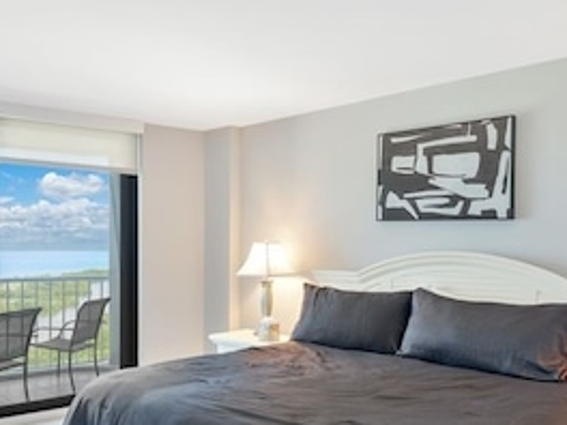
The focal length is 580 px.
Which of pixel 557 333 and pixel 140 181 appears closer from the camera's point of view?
pixel 557 333

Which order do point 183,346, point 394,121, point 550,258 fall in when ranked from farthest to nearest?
point 183,346, point 394,121, point 550,258

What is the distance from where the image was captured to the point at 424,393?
2.40 metres

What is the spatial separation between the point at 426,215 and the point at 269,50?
1.49 metres

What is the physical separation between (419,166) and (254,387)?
6.61ft

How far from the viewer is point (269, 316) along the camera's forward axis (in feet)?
14.5

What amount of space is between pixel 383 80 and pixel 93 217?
2519mm

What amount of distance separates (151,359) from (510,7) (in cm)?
355

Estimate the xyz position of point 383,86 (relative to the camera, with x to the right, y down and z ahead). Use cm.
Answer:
(62, -78, 384)

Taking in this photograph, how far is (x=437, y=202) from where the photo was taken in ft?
12.3

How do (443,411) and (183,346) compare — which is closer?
(443,411)

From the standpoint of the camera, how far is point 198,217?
201 inches

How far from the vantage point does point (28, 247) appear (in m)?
4.30

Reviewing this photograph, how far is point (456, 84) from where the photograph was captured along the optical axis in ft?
12.3

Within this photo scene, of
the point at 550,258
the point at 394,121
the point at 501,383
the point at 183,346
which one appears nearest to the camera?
the point at 501,383

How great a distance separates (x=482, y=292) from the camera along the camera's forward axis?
3447 millimetres

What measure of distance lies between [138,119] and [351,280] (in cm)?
210

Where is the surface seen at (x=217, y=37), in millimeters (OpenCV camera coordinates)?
(-328, -831, 2849)

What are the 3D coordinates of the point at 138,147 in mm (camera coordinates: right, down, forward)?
(-1198, -521, 4707)

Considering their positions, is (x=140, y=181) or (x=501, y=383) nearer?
(x=501, y=383)

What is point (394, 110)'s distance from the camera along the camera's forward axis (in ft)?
13.3

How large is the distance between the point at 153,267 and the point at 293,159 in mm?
1438

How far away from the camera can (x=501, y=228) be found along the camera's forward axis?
11.6ft
